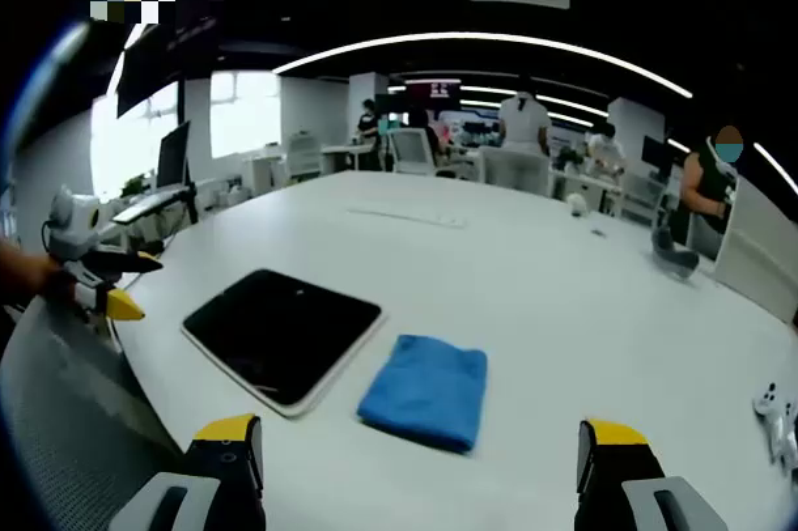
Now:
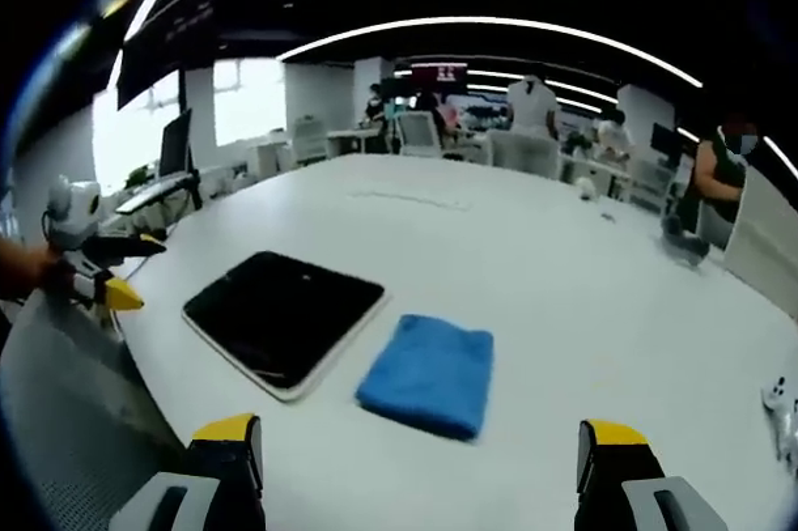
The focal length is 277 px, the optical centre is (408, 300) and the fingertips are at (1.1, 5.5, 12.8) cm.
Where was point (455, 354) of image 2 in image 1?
[452, 372]
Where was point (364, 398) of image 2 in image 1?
[365, 414]
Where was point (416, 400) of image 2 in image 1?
[415, 416]
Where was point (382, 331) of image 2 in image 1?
[381, 350]
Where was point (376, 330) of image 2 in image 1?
[374, 349]
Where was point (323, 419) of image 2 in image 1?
[324, 434]
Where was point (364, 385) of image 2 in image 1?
[364, 402]
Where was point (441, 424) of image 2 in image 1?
[438, 438]
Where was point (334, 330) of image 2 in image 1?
[334, 349]
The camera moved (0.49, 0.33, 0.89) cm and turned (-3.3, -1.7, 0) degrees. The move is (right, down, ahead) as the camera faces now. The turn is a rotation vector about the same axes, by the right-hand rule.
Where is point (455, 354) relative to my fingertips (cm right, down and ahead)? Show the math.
Same point in image 1: (452, 372)
Lens distortion: small
Without the rotation = (452, 372) rotated by (3.3, 1.7, 0) degrees = (460, 356)
Parallax in x = 460 − 455 = 5 px, too small to triangulate
Depth ≈ 21.6 cm
Right of the camera ≈ 3.8 cm
Down from the camera ≈ 4.3 cm
From the fingertips = (right, down, depth) − fingertips = (3.8, 4.3, 21.6) − (1.1, 5.5, 12.8) = (2.7, -1.2, 8.8) cm
Would the fingertips close on that exact spot? no
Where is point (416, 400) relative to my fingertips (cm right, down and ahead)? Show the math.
Same point in image 1: (415, 416)
Lens distortion: small
Without the rotation = (415, 416) rotated by (3.3, 1.7, 0) degrees = (423, 398)
Parallax in x = 423 − 416 = 7 px, too small to triangulate
Depth ≈ 17.9 cm
Right of the camera ≈ 0.6 cm
Down from the camera ≈ 6.8 cm
From the fingertips = (right, down, depth) − fingertips = (0.6, 6.8, 17.9) − (1.1, 5.5, 12.8) = (-0.5, 1.3, 5.1) cm
Would the fingertips close on that exact spot? no
